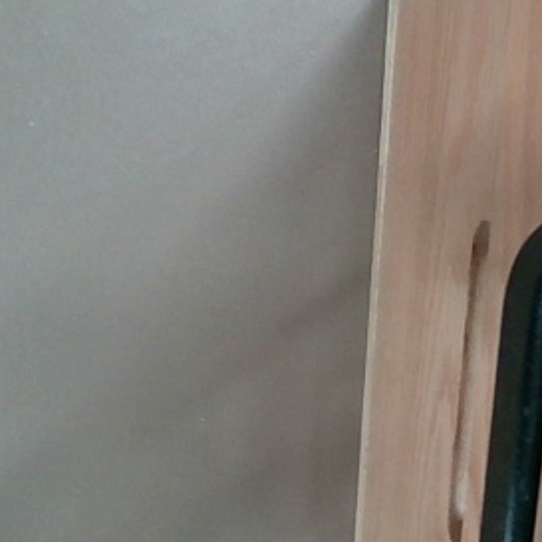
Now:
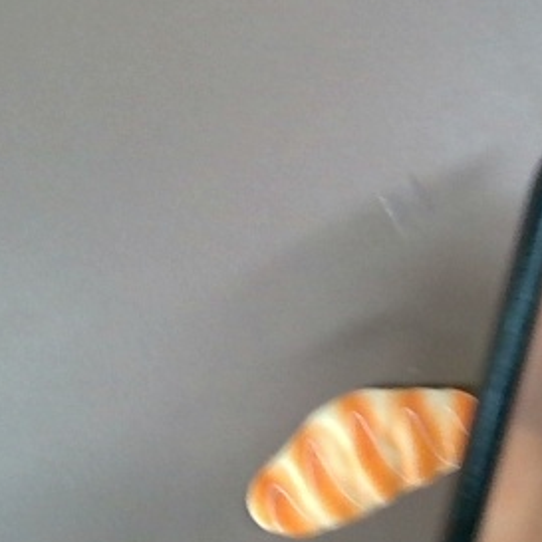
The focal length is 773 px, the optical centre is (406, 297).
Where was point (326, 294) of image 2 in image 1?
out of view
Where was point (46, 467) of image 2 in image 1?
out of view
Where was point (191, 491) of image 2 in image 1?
out of view
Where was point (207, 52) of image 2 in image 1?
out of view
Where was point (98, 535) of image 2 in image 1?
out of view
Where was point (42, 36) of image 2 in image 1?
out of view
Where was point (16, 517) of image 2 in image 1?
out of view
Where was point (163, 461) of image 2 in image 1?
out of view
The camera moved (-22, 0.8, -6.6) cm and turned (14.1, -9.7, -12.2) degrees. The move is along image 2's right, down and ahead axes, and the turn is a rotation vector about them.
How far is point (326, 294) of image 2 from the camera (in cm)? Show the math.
Same point in image 1: out of view, so can't triangulate
Estimated depth ~ 42.4 cm
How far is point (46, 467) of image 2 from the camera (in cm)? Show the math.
Same point in image 1: out of view, so can't triangulate
Estimated depth ~ 41.2 cm
